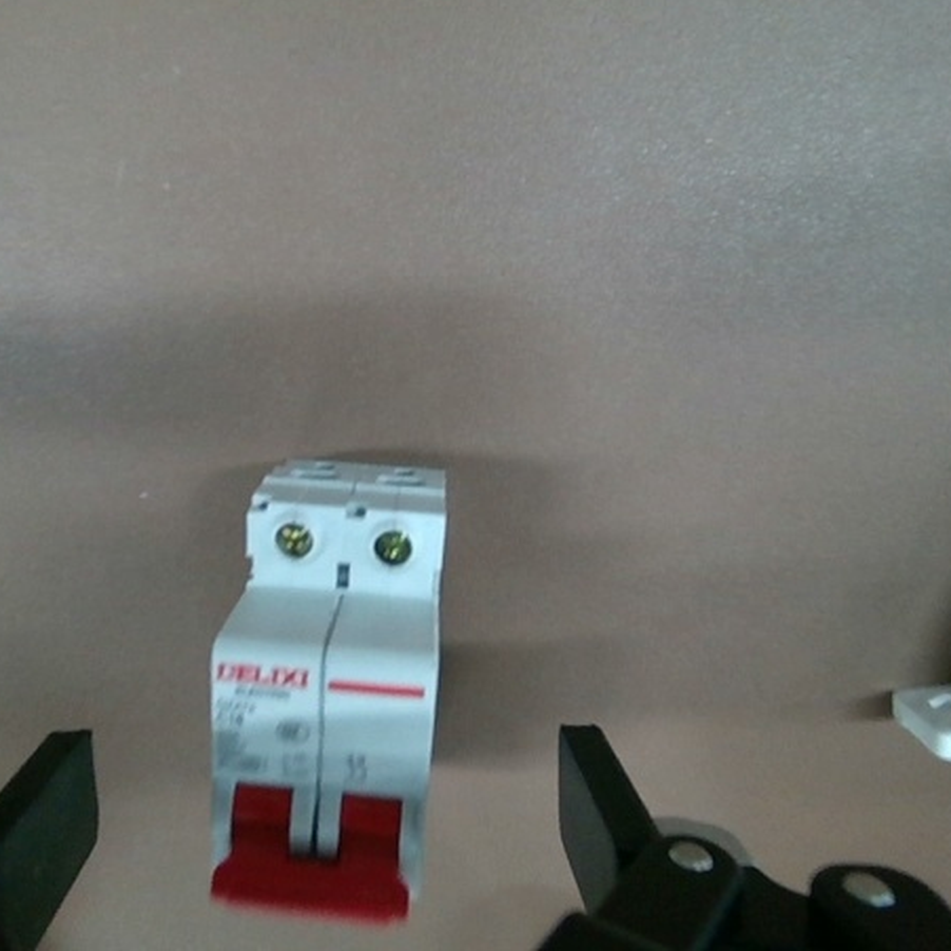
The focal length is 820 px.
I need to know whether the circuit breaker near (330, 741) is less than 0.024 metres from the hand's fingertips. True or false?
false

